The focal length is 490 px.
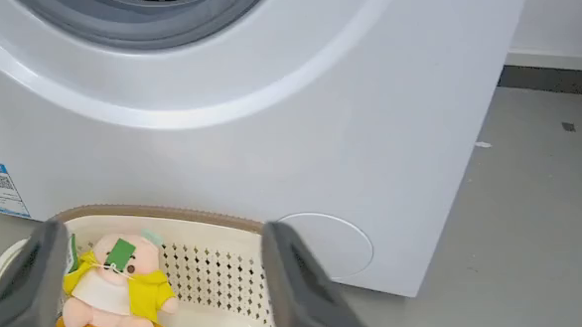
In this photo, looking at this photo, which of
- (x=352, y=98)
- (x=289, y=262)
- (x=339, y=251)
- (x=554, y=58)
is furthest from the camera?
(x=554, y=58)

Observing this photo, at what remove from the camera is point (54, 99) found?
504mm

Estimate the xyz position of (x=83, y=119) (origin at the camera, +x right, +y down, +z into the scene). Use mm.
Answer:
(-226, -52, 513)

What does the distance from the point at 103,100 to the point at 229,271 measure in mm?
240

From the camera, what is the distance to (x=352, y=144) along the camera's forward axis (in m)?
0.477

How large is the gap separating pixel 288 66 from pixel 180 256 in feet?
0.816

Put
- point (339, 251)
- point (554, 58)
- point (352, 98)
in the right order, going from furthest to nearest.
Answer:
point (554, 58), point (339, 251), point (352, 98)

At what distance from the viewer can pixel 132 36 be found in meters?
0.462

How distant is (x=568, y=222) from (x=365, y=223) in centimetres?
35.4

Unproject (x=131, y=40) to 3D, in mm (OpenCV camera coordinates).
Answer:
(-153, -122, 464)

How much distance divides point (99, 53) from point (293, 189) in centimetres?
24.3

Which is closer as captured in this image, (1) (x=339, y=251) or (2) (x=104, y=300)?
(2) (x=104, y=300)

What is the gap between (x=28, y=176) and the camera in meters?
0.598

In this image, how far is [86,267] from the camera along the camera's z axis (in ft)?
1.567

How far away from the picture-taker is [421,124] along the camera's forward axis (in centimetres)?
45.2

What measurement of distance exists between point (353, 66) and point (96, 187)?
1.125 feet

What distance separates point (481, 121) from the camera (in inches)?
17.38

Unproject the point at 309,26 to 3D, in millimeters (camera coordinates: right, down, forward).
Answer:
(12, -112, 428)

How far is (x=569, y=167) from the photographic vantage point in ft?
2.739

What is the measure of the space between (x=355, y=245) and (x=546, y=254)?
287 millimetres

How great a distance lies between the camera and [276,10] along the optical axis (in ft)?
1.394

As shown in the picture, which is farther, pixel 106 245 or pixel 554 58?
pixel 554 58

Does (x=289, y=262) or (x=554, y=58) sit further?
(x=554, y=58)
